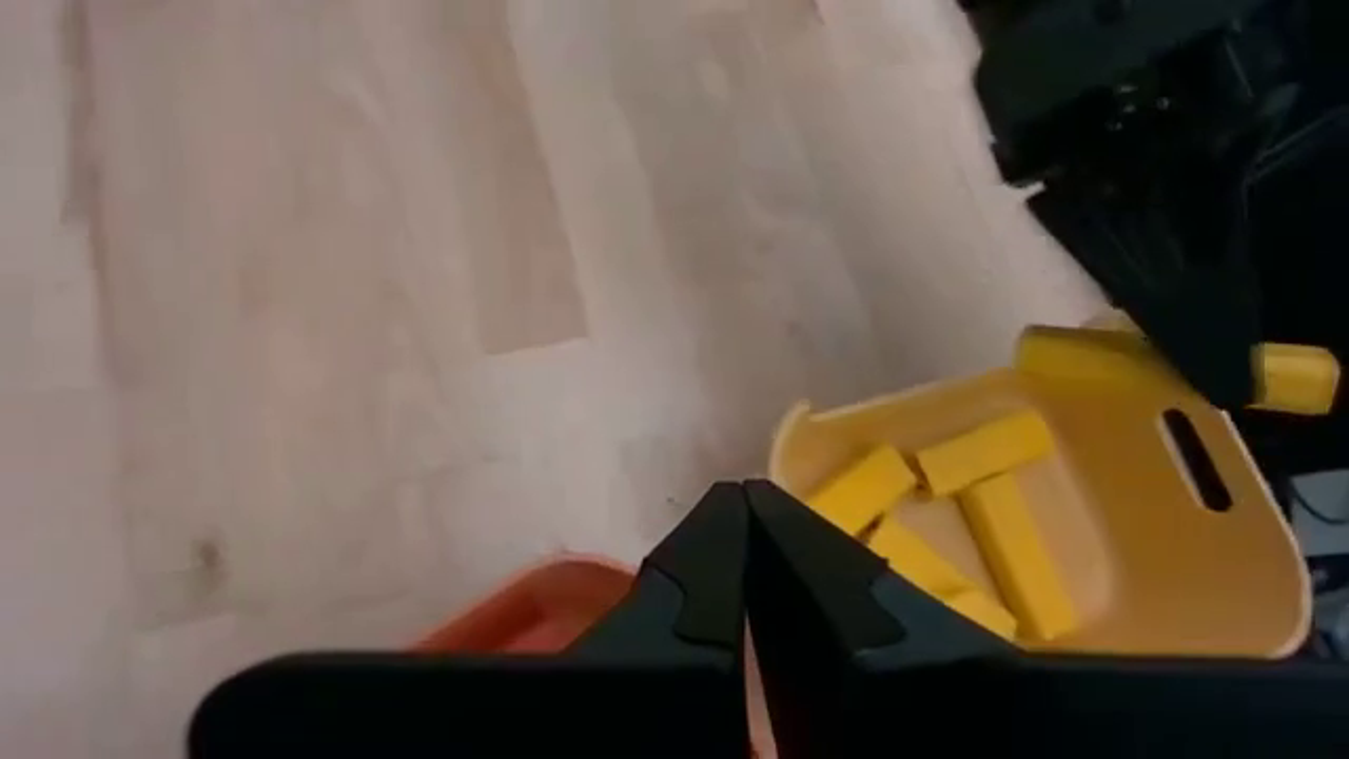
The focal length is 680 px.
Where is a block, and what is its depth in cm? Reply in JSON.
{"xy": [1019, 559], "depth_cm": 31.2}
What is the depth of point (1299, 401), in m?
0.211
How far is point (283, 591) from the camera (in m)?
0.250
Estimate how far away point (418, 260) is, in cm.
30.2
